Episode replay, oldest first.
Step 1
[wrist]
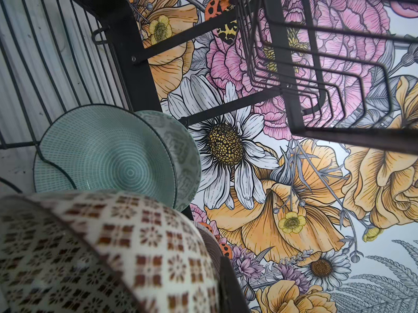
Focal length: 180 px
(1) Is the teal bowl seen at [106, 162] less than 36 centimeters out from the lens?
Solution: Yes.
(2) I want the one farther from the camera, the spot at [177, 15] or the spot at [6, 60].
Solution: The spot at [177, 15].
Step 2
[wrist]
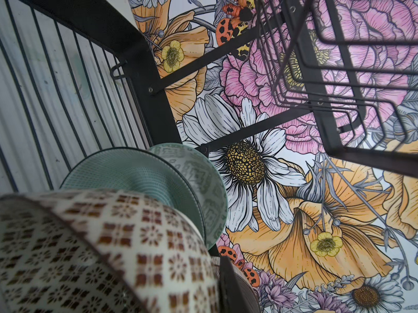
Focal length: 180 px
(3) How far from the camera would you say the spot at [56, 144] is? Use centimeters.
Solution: 15.7 centimeters.
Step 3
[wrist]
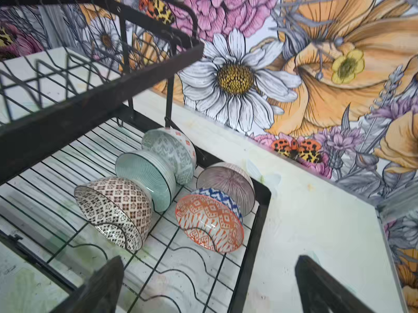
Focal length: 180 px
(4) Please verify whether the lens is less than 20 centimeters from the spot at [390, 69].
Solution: No.
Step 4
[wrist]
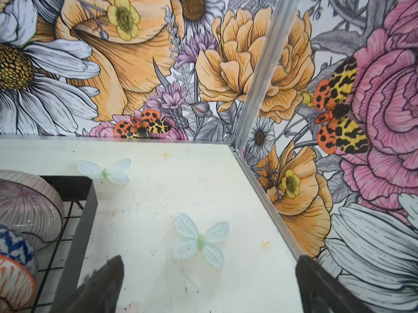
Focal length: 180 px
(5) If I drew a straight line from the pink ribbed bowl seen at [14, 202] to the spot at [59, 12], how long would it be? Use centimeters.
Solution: 32.0 centimeters.
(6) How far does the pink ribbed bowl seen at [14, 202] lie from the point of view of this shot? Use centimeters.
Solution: 24.3 centimeters.
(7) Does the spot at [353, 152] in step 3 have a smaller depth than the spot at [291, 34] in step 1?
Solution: No.
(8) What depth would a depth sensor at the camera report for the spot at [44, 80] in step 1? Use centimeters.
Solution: 17.5 centimeters.
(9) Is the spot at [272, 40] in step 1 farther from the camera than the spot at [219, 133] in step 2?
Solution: No.
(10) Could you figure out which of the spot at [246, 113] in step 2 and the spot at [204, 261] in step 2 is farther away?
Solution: The spot at [246, 113] in step 2.
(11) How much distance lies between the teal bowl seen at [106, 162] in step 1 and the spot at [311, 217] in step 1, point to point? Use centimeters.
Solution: 46.5 centimeters.
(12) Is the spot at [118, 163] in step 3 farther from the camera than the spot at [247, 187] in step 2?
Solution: No.
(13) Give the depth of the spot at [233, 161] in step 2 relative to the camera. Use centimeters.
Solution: 41.6 centimeters.
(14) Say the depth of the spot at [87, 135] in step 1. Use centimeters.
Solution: 14.0 centimeters.
